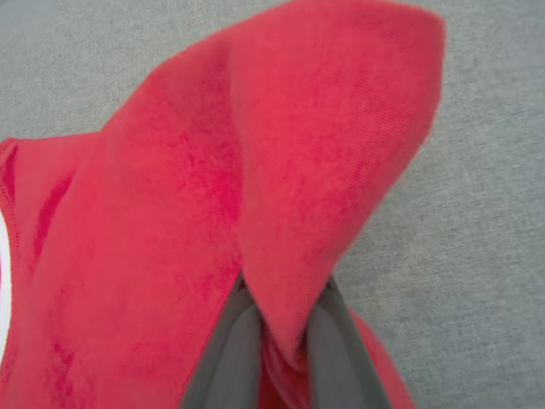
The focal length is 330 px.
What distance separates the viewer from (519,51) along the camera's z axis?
150mm

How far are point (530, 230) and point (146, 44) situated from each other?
219mm

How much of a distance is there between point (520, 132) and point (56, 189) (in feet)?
0.723

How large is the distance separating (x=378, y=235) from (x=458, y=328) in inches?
1.82

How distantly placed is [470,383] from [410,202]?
7.3 cm

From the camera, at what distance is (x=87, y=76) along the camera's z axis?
0.200 metres

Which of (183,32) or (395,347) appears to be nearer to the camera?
(395,347)

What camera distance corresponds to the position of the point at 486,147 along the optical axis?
0.141m

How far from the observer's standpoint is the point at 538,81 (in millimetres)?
144

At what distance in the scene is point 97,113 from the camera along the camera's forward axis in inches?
7.41

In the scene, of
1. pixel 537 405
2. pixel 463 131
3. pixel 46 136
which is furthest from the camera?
pixel 46 136

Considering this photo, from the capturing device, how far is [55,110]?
199 mm

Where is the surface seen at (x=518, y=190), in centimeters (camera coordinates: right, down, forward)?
(10.1, -0.6, 13.3)

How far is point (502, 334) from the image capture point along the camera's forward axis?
0.121 metres

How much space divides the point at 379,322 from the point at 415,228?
0.137ft

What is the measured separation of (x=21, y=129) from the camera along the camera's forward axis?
20.1 centimetres

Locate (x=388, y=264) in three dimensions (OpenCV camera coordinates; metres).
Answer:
(0.048, 0.025, 0.136)

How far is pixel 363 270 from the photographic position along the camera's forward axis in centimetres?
13.7

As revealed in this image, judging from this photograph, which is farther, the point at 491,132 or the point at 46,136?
the point at 46,136

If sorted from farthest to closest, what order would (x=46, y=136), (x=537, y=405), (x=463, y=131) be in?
(x=46, y=136), (x=463, y=131), (x=537, y=405)

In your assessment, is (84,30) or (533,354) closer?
(533,354)

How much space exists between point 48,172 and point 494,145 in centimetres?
21.6

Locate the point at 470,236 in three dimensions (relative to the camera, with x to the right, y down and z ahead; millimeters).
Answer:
(81, 13, 132)
